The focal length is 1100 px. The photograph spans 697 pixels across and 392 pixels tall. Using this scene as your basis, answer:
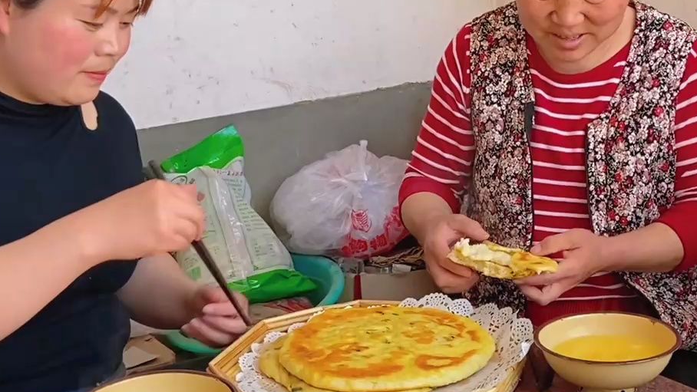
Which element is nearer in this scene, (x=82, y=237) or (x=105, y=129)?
(x=82, y=237)

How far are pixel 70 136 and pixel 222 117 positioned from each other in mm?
1738

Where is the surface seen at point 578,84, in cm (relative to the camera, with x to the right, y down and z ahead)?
(46, -23, 220)

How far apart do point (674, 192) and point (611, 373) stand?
0.74 m

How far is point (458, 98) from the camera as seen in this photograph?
2.37m

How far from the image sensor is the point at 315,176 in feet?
12.1

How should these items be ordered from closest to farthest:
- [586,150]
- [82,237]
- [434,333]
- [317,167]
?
1. [82,237]
2. [434,333]
3. [586,150]
4. [317,167]

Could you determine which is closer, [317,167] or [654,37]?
[654,37]

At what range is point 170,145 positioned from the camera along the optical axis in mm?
3613

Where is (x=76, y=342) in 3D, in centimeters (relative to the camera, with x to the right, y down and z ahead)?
(-46, 25, 194)

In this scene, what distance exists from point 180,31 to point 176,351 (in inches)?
39.5

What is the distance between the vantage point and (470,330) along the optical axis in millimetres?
1797

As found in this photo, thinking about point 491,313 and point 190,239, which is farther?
point 491,313

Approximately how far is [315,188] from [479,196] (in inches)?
52.7

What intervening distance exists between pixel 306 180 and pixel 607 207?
65.3 inches

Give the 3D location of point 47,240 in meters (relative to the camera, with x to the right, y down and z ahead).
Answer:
(-0.39, 0.06, 1.50)

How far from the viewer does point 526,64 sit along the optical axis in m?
2.27

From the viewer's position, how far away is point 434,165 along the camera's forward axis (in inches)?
95.8

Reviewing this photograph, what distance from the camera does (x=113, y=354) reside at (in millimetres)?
2039

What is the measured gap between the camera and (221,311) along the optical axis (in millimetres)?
1950

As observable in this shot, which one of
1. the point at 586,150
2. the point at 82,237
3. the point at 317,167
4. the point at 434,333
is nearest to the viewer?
the point at 82,237

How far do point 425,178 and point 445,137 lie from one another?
10 centimetres

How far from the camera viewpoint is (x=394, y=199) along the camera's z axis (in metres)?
3.67
